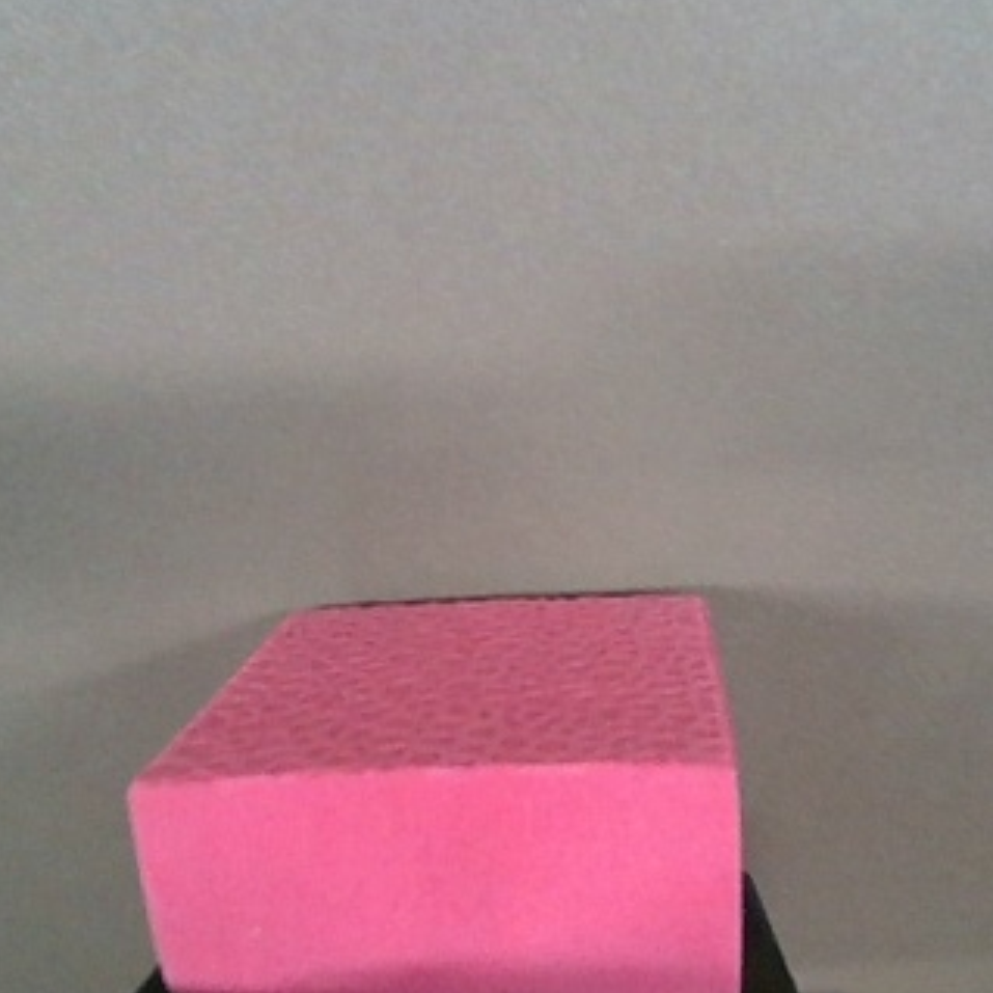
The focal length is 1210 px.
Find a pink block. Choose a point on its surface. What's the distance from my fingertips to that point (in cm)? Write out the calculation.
Where the fingertips would meet: pixel (488, 919), depth ≈ 16.4 cm
Pink block: pixel (440, 842), depth ≈ 10.9 cm
Forward = object depth − fingertip depth = 10.9 − 16.4 = -5.5 cm
Right of the fingertips ≈ -0.1 cm
Down from the fingertips ≈ -2.7 cm
Distance = √(forward² + right² + down²) = √((-5.5)² + (-0.1)² + (-2.7)²) = 6.1 cm
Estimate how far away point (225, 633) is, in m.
0.177
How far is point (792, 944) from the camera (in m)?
0.189
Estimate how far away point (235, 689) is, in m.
0.135
